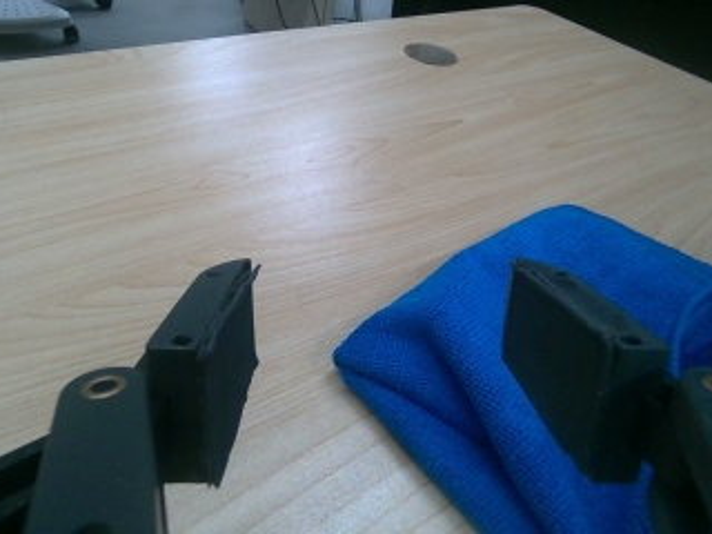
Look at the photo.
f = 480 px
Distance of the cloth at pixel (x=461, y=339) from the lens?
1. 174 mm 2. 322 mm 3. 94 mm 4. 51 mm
1
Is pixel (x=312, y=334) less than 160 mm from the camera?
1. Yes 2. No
2
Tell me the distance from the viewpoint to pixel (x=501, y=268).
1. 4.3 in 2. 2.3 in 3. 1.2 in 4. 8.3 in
4
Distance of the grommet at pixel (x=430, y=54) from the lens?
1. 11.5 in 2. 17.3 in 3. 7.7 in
2
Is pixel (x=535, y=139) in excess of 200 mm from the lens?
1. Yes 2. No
1
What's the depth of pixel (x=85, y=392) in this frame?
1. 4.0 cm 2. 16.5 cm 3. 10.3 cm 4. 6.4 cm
4
